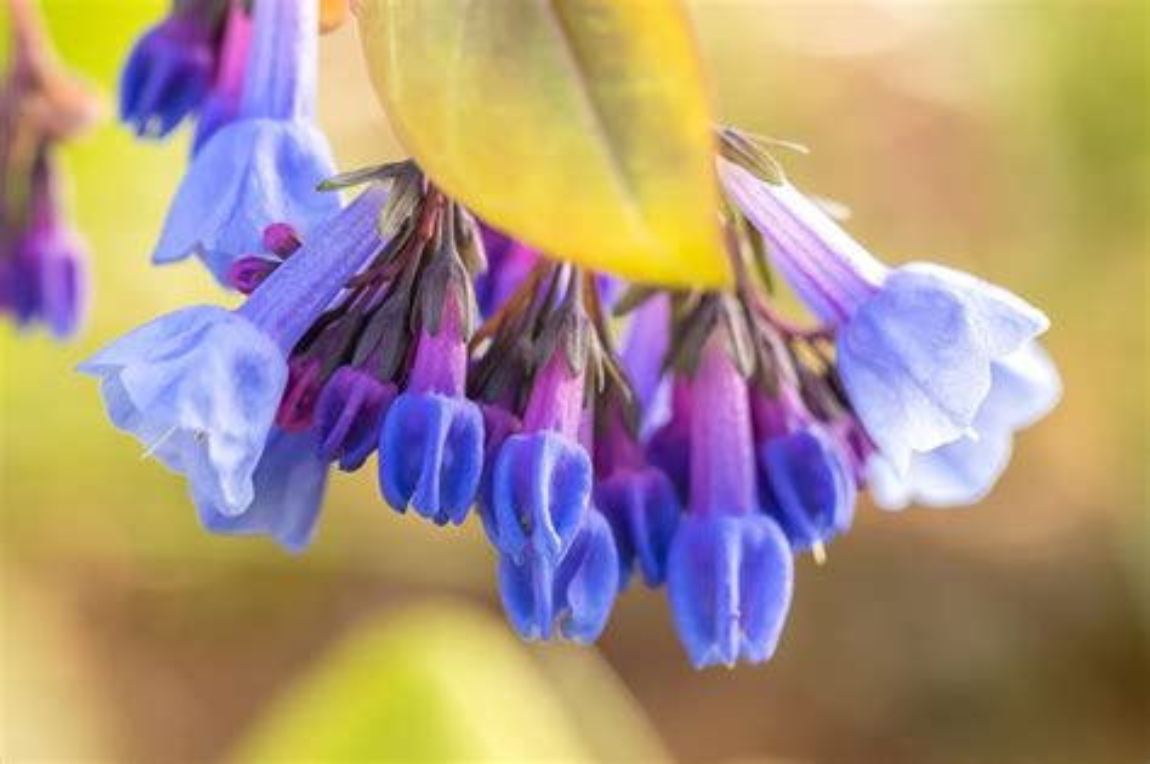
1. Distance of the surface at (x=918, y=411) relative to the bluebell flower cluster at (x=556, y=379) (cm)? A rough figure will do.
2 centimetres
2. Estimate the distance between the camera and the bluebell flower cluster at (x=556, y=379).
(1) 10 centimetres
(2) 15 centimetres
(2)
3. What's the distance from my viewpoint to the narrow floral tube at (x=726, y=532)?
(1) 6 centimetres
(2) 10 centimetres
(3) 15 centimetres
(3)
